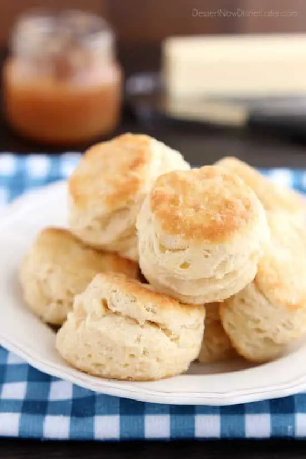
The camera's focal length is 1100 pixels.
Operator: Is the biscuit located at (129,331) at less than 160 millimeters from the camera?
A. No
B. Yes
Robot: A
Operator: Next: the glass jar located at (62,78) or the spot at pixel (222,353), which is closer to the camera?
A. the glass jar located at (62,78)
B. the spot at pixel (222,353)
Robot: B
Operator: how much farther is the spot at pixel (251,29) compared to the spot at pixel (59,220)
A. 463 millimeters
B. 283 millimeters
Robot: B
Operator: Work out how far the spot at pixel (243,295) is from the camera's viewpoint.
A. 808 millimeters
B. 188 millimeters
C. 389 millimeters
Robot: C
